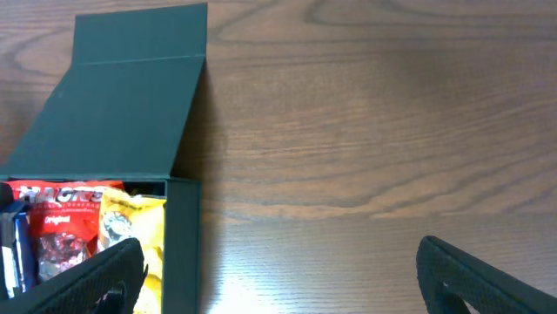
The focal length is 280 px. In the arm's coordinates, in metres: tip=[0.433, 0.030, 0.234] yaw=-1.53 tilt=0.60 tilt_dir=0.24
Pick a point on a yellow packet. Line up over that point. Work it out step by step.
Yellow packet: at (132, 214)
Where the gripper would land: (303, 218)
Offset right in the image: about -0.164 m
Offset up in the image: about 0.005 m
Image right, in the arm's axes = (cos(yaw), sin(yaw)) = (cos(-1.53), sin(-1.53)) = (0.041, -0.999)
Image up, in the arm's axes = (-sin(yaw), cos(yaw)) = (0.999, 0.041)
Move = offset right * image right + offset up * image up = -0.164 * (0.041, -0.999) + 0.005 * (0.999, 0.041) = (-0.002, 0.164) m
Goal = tip + move = (0.433, 0.030) + (-0.002, 0.164) = (0.431, 0.194) m
Distance to move = sqrt((-0.002)^2 + 0.164^2) = 0.164 m
Already lined up (within 0.02 m)? 0.164 >= 0.02, so no
